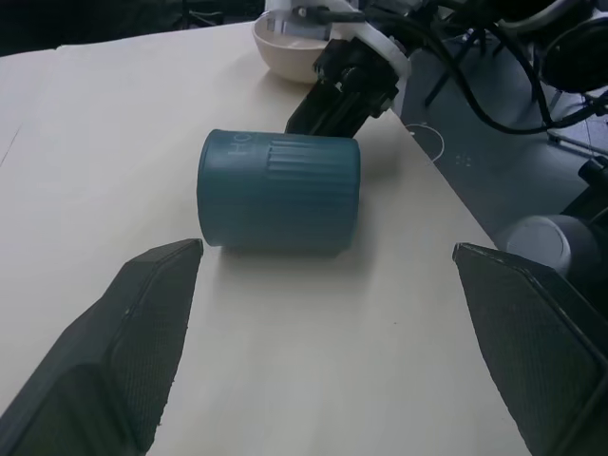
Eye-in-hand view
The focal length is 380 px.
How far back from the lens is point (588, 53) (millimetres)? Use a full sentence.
Along the camera's viewing axis, point (588, 53) is 292 millimetres out.

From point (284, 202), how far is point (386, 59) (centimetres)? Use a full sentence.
Going straight from point (284, 202) to point (386, 59) covers 13.1 centimetres.

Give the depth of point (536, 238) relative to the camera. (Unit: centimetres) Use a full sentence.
From where the picture was taken, point (536, 238) is about 35.4 centimetres away.

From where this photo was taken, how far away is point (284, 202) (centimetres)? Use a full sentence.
The range from the camera to point (284, 202) is 24.2 centimetres.

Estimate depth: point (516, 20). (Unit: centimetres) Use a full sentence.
The distance from the camera to point (516, 20) is 29.8 centimetres.

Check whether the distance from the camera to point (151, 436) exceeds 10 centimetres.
no

